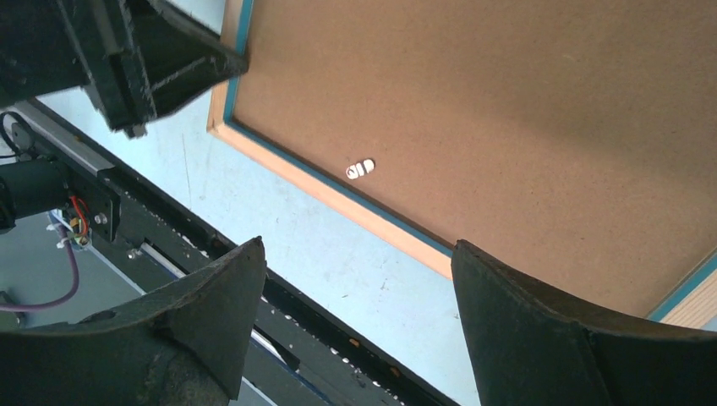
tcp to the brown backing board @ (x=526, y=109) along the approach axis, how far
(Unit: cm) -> about 8.5 cm
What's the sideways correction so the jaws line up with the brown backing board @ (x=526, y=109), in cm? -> right 9.3 cm
